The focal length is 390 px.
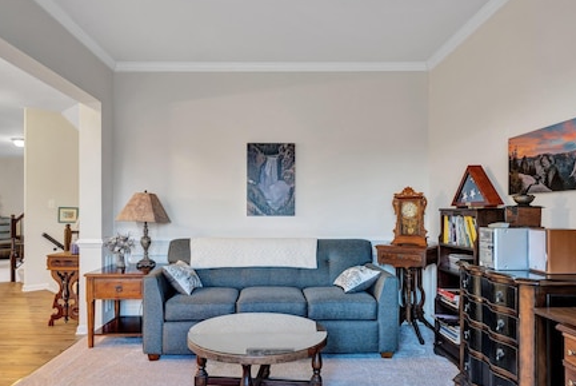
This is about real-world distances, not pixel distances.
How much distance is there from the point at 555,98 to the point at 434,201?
1696 mm

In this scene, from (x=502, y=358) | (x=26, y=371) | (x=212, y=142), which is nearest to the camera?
(x=502, y=358)

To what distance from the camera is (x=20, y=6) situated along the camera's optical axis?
2560 millimetres

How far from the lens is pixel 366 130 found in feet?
13.5

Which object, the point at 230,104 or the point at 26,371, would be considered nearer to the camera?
the point at 26,371

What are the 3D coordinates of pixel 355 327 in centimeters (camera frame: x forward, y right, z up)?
(304, 53, -107)

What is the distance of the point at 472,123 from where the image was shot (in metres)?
3.31

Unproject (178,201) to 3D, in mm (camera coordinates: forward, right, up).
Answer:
(4017, -1153, -88)

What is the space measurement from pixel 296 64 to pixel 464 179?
2032mm

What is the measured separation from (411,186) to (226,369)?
2566 mm

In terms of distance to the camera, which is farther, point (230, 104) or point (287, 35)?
point (230, 104)

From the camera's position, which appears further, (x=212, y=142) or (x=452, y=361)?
(x=212, y=142)

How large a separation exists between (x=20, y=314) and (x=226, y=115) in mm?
3263

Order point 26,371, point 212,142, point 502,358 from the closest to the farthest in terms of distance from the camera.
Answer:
point 502,358 → point 26,371 → point 212,142

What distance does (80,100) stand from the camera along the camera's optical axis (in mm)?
3628

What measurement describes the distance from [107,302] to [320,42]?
127 inches

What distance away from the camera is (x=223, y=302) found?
3.03m

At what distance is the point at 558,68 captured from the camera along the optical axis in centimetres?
238

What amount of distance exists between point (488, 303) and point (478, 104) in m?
1.73

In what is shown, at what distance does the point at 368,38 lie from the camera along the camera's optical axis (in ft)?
11.5

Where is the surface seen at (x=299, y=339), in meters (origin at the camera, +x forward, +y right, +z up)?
(2.23, 0.06, -0.86)

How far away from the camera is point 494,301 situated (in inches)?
85.1

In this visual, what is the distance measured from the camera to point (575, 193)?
2.22 metres
